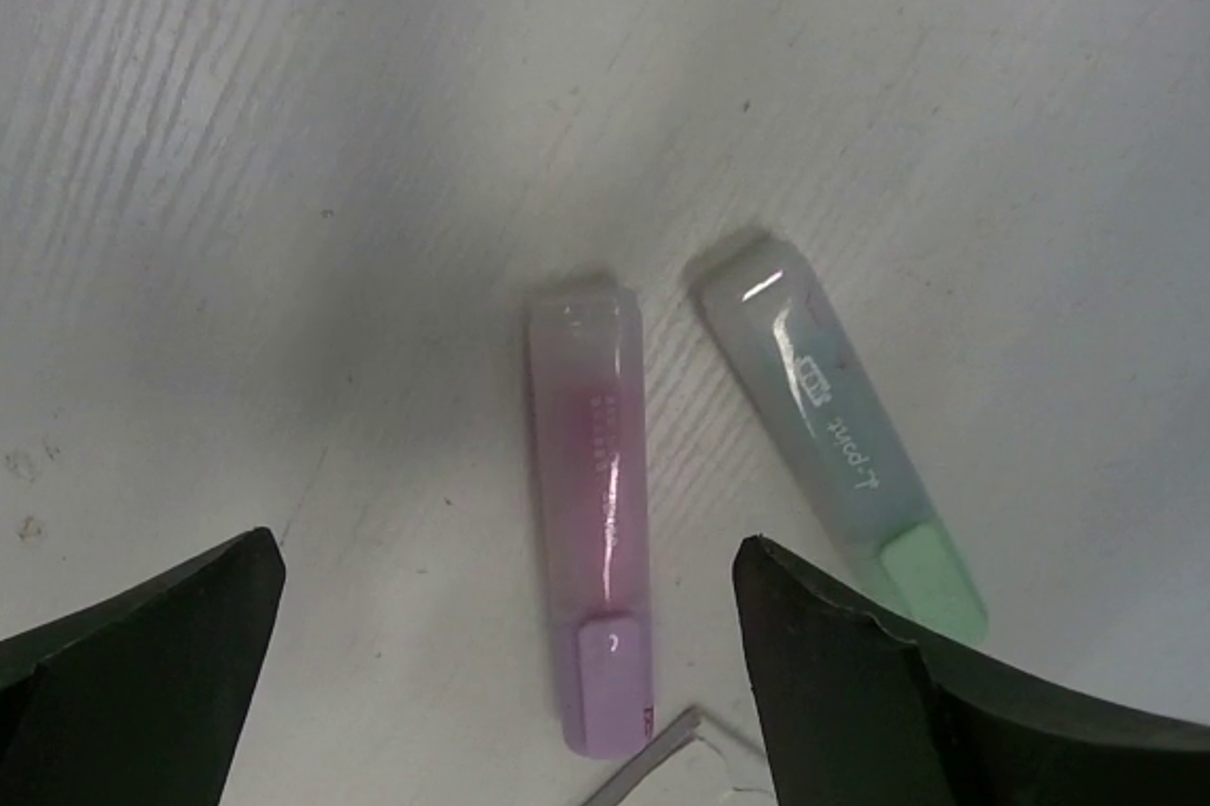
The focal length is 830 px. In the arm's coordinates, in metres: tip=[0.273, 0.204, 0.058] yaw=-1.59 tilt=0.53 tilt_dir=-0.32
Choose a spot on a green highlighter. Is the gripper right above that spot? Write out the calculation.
Green highlighter: at (777, 328)
Going straight down, the gripper lands at: (481, 463)
Error right in the picture: about 0.061 m
Error up in the picture: about 0.032 m
Picture right, in the arm's axes = (cos(yaw), sin(yaw)) = (cos(-1.59), sin(-1.59)) = (-0.019, -1.000)
Picture up, in the arm's axes = (-sin(yaw), cos(yaw)) = (1.000, -0.019)
Move = error right * picture right + error up * picture up = 0.061 * (-0.019, -1.000) + 0.032 * (1.000, -0.019) = (0.031, -0.062) m
Goal = tip + move = (0.273, 0.204) + (0.031, -0.062) = (0.304, 0.142) m
Distance to move = sqrt(0.031^2 + (-0.062)^2) = 0.069 m
Lined up (within 0.02 m)? 0.069 >= 0.02, so no
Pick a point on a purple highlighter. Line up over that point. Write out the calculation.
Purple highlighter: at (584, 328)
Going straight down, the gripper lands at: (481, 463)
Error right in the picture: about 0.021 m
Error up in the picture: about 0.031 m
Picture right, in the arm's axes = (cos(yaw), sin(yaw)) = (cos(-1.59), sin(-1.59)) = (-0.019, -1.000)
Picture up, in the arm's axes = (-sin(yaw), cos(yaw)) = (1.000, -0.019)
Move = error right * picture right + error up * picture up = 0.021 * (-0.019, -1.000) + 0.031 * (1.000, -0.019) = (0.031, -0.022) m
Goal = tip + move = (0.273, 0.204) + (0.031, -0.022) = (0.304, 0.182) m
Distance to move = sqrt(0.031^2 + (-0.022)^2) = 0.038 m
Lined up already (within 0.02 m)? 0.038 >= 0.02, so no
